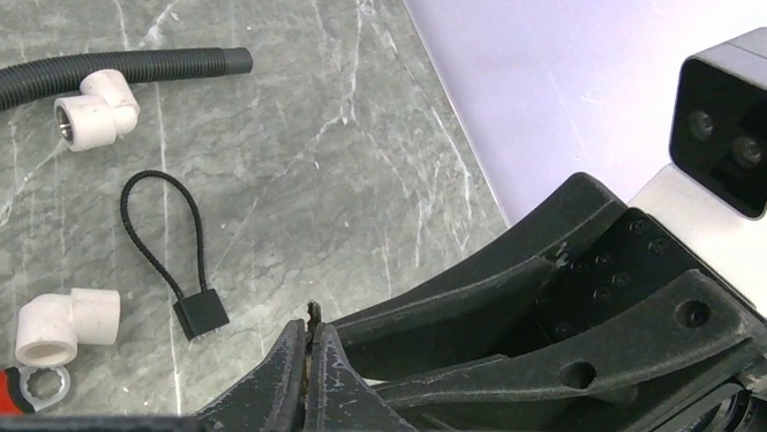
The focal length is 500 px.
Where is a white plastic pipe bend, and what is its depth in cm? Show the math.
Position in the image: (61, 321)
Endpoints: (67, 295), (67, 362)
Size in the image = 362 - 295 = 67 px
Real size ≈ 4.3 cm
Depth = focal length * real size / size in the image = 500 * 4.3 / 67 = 32.1 cm
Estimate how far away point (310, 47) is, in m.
0.543
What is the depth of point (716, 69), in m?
0.141
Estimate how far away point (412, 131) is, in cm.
60.6
